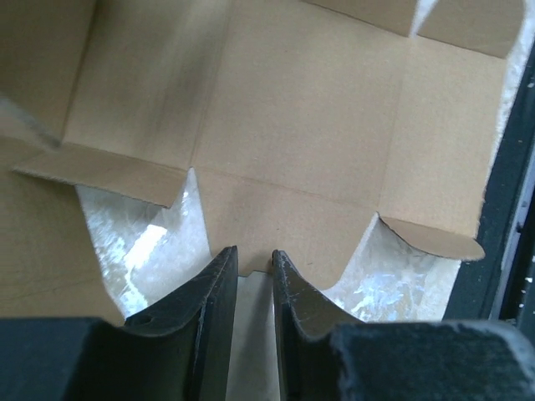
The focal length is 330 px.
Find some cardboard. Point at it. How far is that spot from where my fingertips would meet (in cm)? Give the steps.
Where the fingertips would meet: pixel (254, 257), depth ≈ 14.8 cm
Cardboard: pixel (316, 120), depth ≈ 17.2 cm
Forward = object depth − fingertip depth = 17.2 − 14.8 = 2.4 cm
Right of the fingertips ≈ 3.1 cm
Down from the fingertips ≈ -6.8 cm
Distance = √(forward² + right² + down²) = √(2.4² + 3.1² + (-6.8)²) = 7.8 cm
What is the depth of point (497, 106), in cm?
19.9
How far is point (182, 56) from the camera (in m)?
0.162
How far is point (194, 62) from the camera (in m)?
0.163
